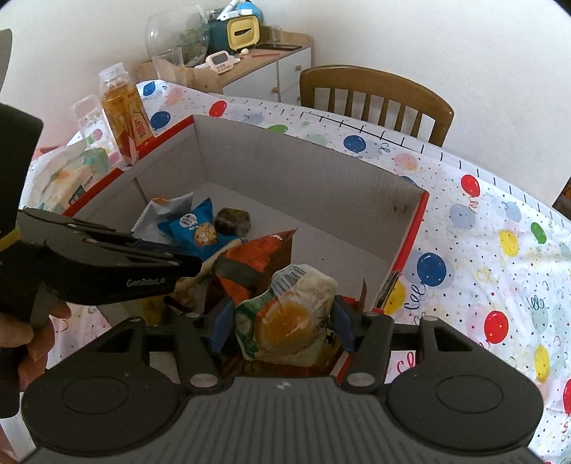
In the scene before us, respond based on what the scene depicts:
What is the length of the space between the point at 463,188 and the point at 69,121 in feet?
2.992

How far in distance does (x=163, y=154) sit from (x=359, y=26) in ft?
3.070

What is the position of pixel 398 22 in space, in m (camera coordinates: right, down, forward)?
(0.415, -0.770, 0.649)

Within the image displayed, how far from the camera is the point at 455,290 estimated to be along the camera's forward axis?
0.798 ft

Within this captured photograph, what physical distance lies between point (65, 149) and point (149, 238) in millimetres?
230

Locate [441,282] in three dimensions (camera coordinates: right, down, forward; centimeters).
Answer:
(17.3, 4.8, 25.1)

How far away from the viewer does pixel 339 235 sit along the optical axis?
0.283 metres

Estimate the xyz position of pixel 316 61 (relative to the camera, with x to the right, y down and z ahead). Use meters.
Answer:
(0.141, -0.738, 0.930)

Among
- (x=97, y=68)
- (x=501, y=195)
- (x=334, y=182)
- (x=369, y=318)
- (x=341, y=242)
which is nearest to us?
(x=369, y=318)

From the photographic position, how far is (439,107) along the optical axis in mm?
534

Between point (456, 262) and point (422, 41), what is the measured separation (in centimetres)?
88.3

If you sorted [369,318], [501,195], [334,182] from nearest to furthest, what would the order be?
[369,318] → [334,182] → [501,195]

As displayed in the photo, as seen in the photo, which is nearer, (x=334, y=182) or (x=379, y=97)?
(x=334, y=182)

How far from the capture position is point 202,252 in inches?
9.73

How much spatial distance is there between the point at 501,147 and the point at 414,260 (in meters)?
0.973

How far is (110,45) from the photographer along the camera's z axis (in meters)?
0.486

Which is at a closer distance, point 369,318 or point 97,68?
point 369,318

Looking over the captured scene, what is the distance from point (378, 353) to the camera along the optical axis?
6.7cm

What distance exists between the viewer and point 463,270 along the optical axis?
0.841 ft

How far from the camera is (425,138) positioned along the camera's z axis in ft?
2.168

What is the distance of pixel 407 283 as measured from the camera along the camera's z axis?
253 mm

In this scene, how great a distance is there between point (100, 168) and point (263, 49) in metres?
0.755
